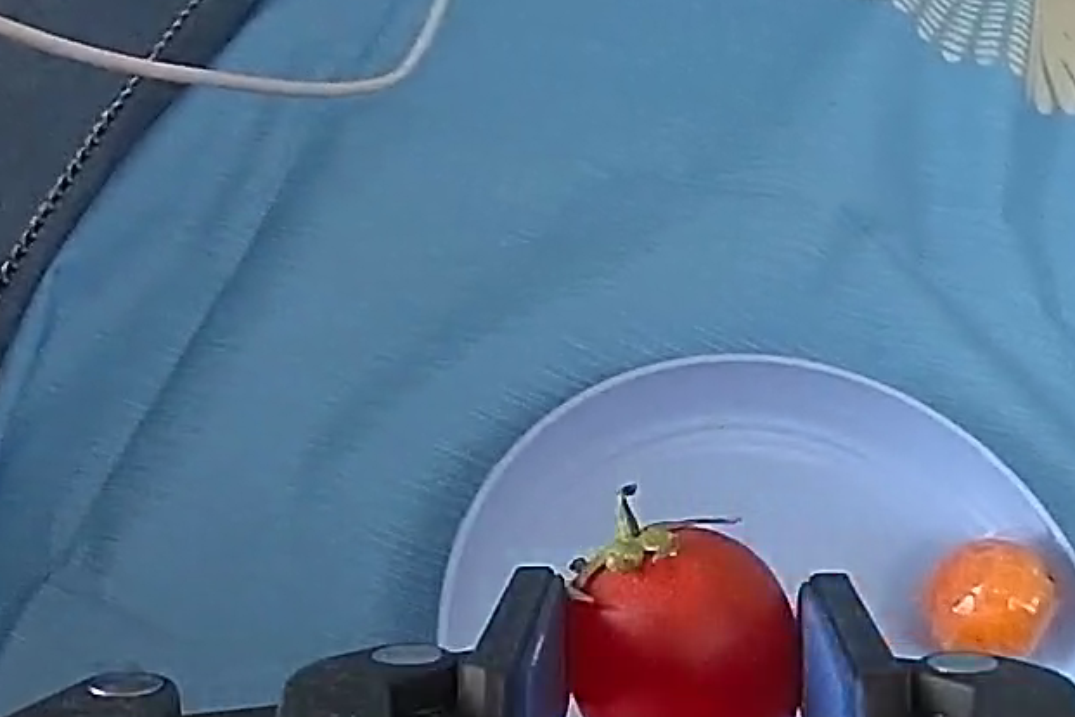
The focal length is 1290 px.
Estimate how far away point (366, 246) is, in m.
0.406
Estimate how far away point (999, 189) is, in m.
0.486
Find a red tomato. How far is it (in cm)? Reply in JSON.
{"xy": [684, 658], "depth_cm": 13.4}
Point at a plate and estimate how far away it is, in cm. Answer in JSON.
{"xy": [727, 407], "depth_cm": 38.4}
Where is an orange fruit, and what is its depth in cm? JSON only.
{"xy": [996, 598], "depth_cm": 34.6}
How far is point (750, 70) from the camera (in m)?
0.497
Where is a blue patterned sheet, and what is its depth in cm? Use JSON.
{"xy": [727, 174], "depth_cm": 45.8}
